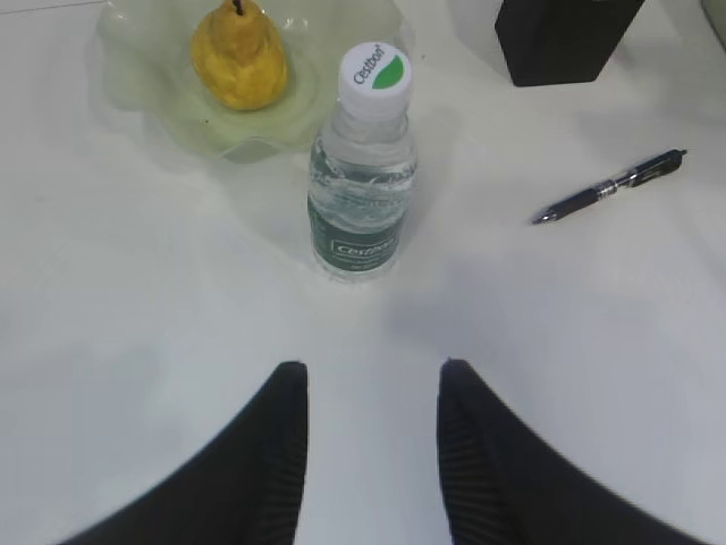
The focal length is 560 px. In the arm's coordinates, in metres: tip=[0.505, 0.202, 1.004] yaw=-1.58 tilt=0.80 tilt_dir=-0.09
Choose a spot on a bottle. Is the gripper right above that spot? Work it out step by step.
Bottle: at (361, 183)
Where the gripper would land: (334, 471)
Offset right in the image ≈ 0.004 m
Offset up in the image ≈ 0.126 m
Image right, in the arm's axes = (cos(yaw), sin(yaw)) = (cos(-1.58), sin(-1.58)) = (-0.009, -1.000)
Image up, in the arm's axes = (-sin(yaw), cos(yaw)) = (1.000, -0.009)
Move = offset right × image right + offset up × image up = 0.004 × (-0.009, -1.000) + 0.126 × (1.000, -0.009) = (0.126, -0.005) m
Goal = tip + move = (0.505, 0.202) + (0.126, -0.005) = (0.631, 0.197) m
Length of the move = √(0.126² + (-0.005)²) = 0.126 m
Lined up (within 0.02 m)? 0.126 ≥ 0.02, so no
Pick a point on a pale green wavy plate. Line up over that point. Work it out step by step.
Pale green wavy plate: at (149, 85)
Where the gripper would land: (334, 471)
Offset right in the image ≈ -0.144 m
Offset up in the image ≈ 0.259 m
Image right, in the arm's axes = (cos(yaw), sin(yaw)) = (cos(-1.58), sin(-1.58)) = (-0.009, -1.000)
Image up, in the arm's axes = (-sin(yaw), cos(yaw)) = (1.000, -0.009)
Move = offset right × image right + offset up × image up = -0.144 × (-0.009, -1.000) + 0.259 × (1.000, -0.009) = (0.260, 0.142) m
Goal = tip + move = (0.505, 0.202) + (0.260, 0.142) = (0.765, 0.344) m
Length of the move = √(0.260² + 0.142²) = 0.296 m
Lined up before the move (within 0.02 m)? 0.296 ≥ 0.02, so no
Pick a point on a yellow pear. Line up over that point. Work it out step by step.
Yellow pear: at (239, 58)
Where the gripper would land: (334, 471)
Offset right in the image ≈ -0.076 m
Offset up in the image ≈ 0.263 m
Image right, in the arm's axes = (cos(yaw), sin(yaw)) = (cos(-1.58), sin(-1.58)) = (-0.009, -1.000)
Image up, in the arm's axes = (-sin(yaw), cos(yaw)) = (1.000, -0.009)
Move = offset right × image right + offset up × image up = -0.076 × (-0.009, -1.000) + 0.263 × (1.000, -0.009) = (0.264, 0.074) m
Goal = tip + move = (0.505, 0.202) + (0.264, 0.074) = (0.769, 0.276) m
Length of the move = √(0.264² + 0.074²) = 0.274 m
Lined up before the move (within 0.02 m)? 0.274 ≥ 0.02, so no
